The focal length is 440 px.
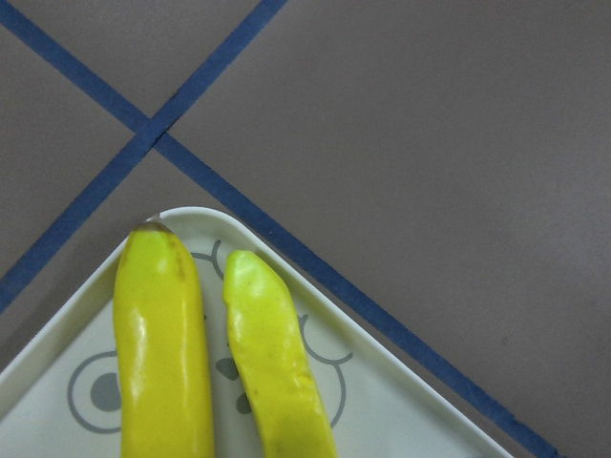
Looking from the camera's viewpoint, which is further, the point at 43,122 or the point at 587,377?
the point at 587,377

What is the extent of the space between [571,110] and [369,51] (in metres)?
0.122

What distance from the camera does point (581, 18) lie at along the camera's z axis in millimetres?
261

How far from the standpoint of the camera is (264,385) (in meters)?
0.182

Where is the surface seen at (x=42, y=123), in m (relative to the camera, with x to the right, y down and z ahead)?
(-0.121, -0.050, 0.203)

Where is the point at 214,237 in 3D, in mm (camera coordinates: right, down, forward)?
(-43, 3, 208)

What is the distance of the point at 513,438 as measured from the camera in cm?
22.8

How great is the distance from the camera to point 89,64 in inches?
8.25

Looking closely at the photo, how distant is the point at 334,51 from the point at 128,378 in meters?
0.183

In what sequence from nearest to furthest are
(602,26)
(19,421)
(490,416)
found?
(19,421), (490,416), (602,26)

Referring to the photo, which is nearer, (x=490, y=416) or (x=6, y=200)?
(x=6, y=200)

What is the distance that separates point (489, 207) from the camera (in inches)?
9.38

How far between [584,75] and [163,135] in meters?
0.239

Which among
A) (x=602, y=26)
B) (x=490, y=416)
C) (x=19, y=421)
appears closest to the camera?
(x=19, y=421)

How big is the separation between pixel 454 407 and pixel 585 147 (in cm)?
16.4

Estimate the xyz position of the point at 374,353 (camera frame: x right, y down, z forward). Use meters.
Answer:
(0.033, 0.058, 0.213)

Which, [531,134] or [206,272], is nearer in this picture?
[206,272]

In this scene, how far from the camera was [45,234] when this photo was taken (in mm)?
198

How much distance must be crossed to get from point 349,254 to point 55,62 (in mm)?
167

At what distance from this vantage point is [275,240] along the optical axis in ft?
0.711

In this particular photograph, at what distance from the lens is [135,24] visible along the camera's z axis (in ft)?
0.706

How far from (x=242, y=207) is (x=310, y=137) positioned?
50 mm

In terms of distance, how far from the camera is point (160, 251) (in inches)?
6.96
